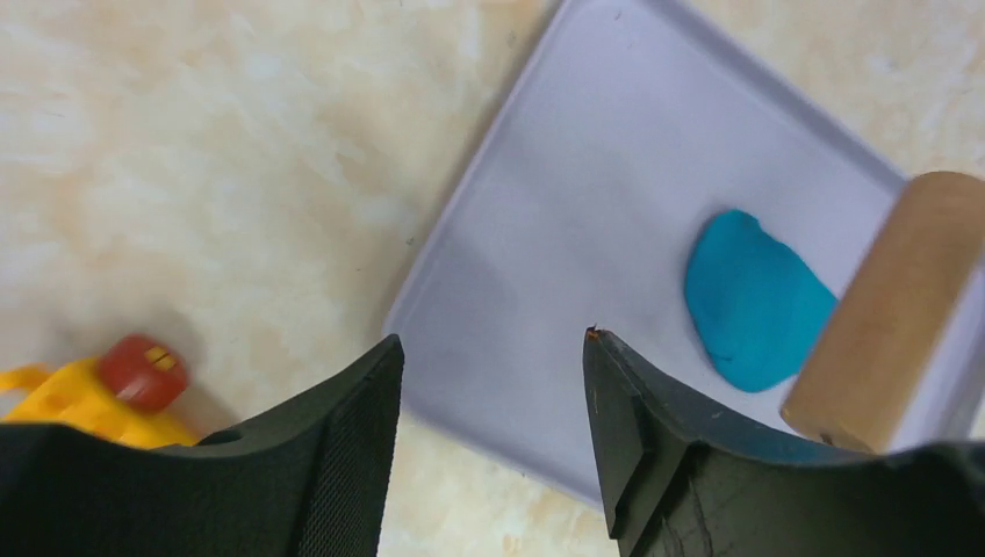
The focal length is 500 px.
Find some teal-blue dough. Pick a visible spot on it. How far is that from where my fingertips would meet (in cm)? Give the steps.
Where the fingertips would meet: pixel (500, 343), depth ≈ 14.9 cm
Teal-blue dough: pixel (761, 302), depth ≈ 24.3 cm
Ahead = object depth − fingertip depth = 24.3 − 14.9 = 9.4 cm
Right of the fingertips ≈ 12.7 cm
Down from the fingertips ≈ -0.8 cm
Total distance = √(ahead² + right² + down²) = √(9.4² + 12.7² + (-0.8)²) = 15.8 cm
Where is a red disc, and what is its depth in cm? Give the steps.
Location: (142, 370)
Edge pixels: (116, 344), (173, 401)
Size in the image = √((173 − 116)² + (401 − 344)²) = 81 px
Actual size ≈ 2.7 cm
Depth = focal length × actual size ÷ size in the image = 500 × 2.7 ÷ 81 = 16.7 cm
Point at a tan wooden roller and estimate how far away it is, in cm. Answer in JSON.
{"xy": [846, 403], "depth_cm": 16.3}
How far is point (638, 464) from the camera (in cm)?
9.6
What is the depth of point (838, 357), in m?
0.170
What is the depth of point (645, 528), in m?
0.091
